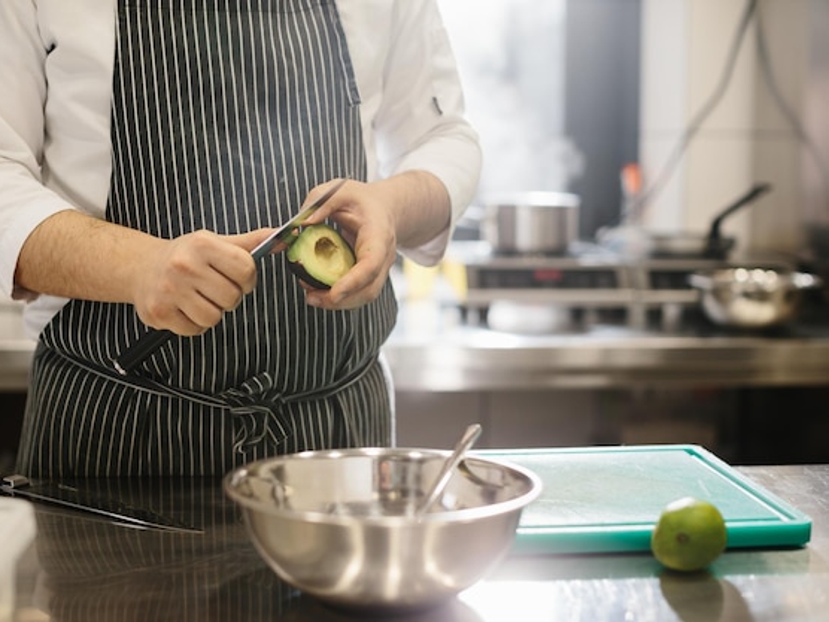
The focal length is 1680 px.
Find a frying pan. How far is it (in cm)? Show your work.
Location: (704, 239)
Edges: (653, 255), (770, 188)
Span in the image = √((770 − 653)² + (255 − 188)²) = 135 px
Actual span ≈ 26.2 cm
Depth = focal length × actual span / span in the image = 1680 × 26.2 / 135 = 326.0 cm
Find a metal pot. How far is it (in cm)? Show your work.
Location: (752, 296)
Edges: (700, 296), (820, 284)
Span in the image = √((820 − 700)² + (296 − 284)²) = 121 px
Actual span ≈ 21.8 cm
Depth = focal length × actual span / span in the image = 1680 × 21.8 / 121 = 302.7 cm
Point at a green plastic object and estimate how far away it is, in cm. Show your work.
Location: (640, 495)
Edges: (476, 454), (810, 519)
Span in the image = √((810 − 476)² + (519 − 454)²) = 340 px
Actual span ≈ 34.7 cm
Depth = focal length × actual span / span in the image = 1680 × 34.7 / 340 = 171.5 cm
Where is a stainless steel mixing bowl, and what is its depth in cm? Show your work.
Location: (379, 524)
Edges: (245, 518), (516, 527)
Span in the image = √((516 − 245)² + (527 − 518)²) = 271 px
Actual span ≈ 23.2 cm
Depth = focal length × actual span / span in the image = 1680 × 23.2 / 271 = 143.8 cm
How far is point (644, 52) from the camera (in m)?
3.674
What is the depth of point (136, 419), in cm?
191.2
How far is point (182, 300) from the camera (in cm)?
167.5
